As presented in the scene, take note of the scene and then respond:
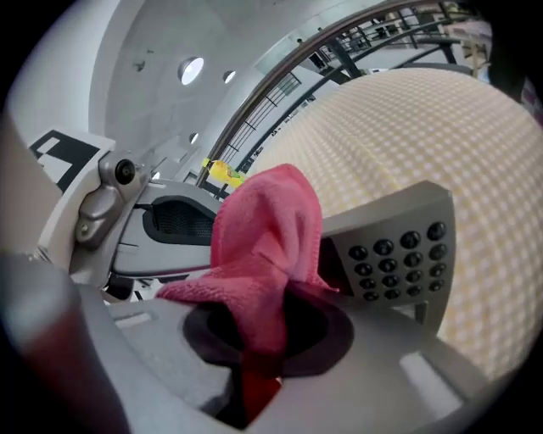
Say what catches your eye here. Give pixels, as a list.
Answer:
- pink terry cloth (262,238)

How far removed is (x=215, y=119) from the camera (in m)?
5.495

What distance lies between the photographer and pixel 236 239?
0.238 feet

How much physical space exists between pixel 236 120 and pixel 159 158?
527.6 cm

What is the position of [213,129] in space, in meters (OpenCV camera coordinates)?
(-3.207, -4.779, 5.903)

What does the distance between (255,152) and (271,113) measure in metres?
7.519

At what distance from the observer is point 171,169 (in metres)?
4.500

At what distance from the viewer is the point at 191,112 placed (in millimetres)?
4357

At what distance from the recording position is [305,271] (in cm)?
7.1

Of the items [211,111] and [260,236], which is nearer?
[260,236]

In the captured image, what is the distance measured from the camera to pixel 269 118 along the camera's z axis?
6367 mm

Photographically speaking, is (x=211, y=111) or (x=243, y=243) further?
(x=211, y=111)

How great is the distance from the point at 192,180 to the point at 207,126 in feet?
10.486

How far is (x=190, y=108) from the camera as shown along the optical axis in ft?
13.586

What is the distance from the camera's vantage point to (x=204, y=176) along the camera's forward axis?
1108 millimetres

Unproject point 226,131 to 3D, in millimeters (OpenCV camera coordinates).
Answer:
(-339, -627, 823)

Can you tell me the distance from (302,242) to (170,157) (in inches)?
243.65
